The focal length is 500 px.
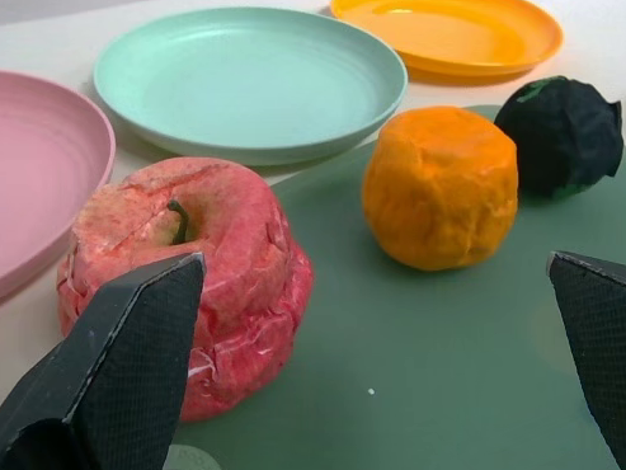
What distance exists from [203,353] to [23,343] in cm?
9.3

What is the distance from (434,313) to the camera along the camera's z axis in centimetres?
20.2

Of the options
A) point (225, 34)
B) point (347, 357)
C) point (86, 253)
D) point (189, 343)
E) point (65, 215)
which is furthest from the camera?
point (225, 34)

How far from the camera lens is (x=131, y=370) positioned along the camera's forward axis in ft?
0.231

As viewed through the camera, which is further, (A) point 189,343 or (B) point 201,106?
(B) point 201,106

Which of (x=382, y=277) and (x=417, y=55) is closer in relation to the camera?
(x=382, y=277)

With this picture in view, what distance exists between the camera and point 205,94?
326 mm

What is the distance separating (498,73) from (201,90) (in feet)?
0.693

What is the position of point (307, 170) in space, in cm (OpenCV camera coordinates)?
(-0.3, -3.5, 27.2)

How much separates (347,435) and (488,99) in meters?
0.272

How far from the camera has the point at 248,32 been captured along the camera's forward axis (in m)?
0.385

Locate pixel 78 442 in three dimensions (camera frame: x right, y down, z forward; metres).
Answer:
(-0.027, 0.024, 0.059)

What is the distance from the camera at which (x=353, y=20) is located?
0.430 metres

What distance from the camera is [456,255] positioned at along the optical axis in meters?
0.202

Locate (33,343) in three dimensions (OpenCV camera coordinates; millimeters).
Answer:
(-104, 40, 190)

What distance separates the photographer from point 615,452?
8.0 cm

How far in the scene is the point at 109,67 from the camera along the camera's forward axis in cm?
31.7

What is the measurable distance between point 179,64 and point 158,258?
10.01 inches

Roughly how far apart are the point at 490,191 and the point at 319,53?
22.7cm

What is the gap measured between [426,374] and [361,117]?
181 millimetres

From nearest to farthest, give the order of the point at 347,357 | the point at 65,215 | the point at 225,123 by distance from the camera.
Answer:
the point at 347,357 < the point at 65,215 < the point at 225,123

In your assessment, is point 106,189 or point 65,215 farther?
point 65,215

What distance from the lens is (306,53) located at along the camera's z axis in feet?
1.222
